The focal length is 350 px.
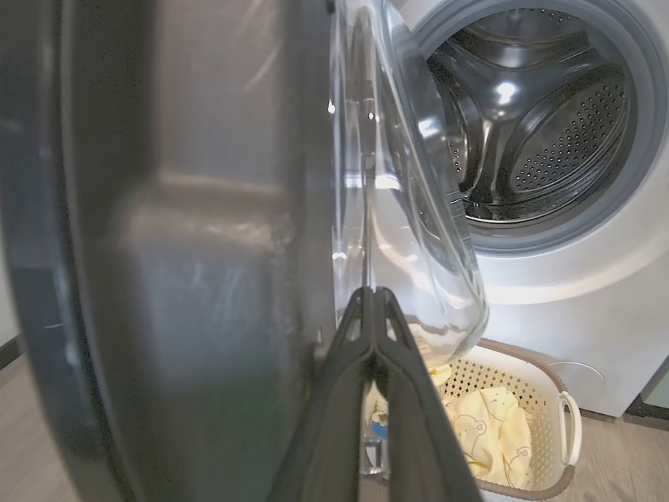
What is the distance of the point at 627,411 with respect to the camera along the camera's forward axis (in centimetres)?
55.8

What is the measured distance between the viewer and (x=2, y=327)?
80.7 cm

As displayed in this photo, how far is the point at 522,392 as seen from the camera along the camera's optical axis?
21.62 inches

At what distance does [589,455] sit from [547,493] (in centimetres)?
24.9

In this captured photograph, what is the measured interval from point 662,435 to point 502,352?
339mm

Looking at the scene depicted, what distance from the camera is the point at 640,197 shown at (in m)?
0.368

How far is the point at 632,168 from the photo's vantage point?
35.4cm

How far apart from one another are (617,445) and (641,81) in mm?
578

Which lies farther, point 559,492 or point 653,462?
point 653,462

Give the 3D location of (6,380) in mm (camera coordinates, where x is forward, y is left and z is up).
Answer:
(791, 698, -275)

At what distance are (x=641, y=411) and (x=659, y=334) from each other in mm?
217

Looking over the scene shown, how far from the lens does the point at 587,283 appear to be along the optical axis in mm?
443

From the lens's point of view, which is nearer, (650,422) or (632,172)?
(632,172)

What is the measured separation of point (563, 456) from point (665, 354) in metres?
0.225

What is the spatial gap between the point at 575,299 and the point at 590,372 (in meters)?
0.157

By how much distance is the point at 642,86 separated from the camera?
1.018 ft

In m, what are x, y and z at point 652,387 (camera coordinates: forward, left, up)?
(0.486, -0.499, -0.217)

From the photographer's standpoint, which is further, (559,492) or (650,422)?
(650,422)

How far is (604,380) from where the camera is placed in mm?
516

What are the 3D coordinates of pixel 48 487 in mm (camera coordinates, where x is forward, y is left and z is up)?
(597, 466, -386)

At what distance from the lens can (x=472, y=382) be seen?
0.597m
